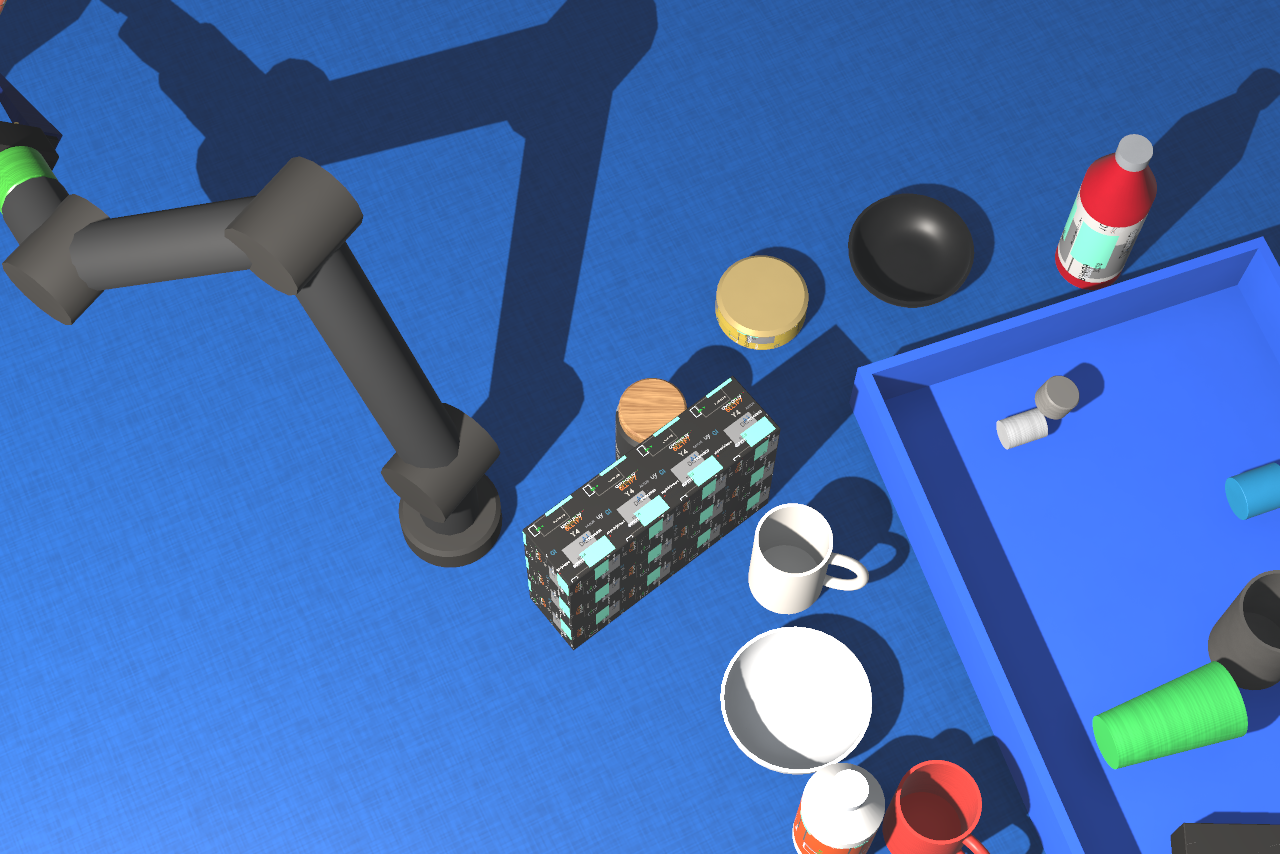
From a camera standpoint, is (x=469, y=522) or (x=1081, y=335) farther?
(x=1081, y=335)

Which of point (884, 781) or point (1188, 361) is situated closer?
point (884, 781)

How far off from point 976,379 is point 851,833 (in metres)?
0.486

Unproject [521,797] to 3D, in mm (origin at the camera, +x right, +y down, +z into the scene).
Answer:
(-101, 314, 1821)

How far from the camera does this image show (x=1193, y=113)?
2.103 m

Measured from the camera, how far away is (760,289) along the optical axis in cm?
198.0

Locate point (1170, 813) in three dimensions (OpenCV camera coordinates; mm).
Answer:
(449, 327, 1818)

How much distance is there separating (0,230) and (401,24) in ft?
1.438

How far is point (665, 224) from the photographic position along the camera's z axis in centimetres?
204.7

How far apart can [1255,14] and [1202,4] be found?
5.3 cm

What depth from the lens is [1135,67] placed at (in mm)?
2124

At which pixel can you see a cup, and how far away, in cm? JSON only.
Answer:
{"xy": [1173, 718], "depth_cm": 178.8}

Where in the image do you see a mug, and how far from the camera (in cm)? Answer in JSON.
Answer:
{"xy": [796, 551], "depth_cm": 190.9}

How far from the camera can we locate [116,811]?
1813 mm

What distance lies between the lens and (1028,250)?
6.691ft

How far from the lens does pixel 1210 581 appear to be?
1.903 m

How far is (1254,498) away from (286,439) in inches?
34.15

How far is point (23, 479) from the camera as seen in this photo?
1.934 meters
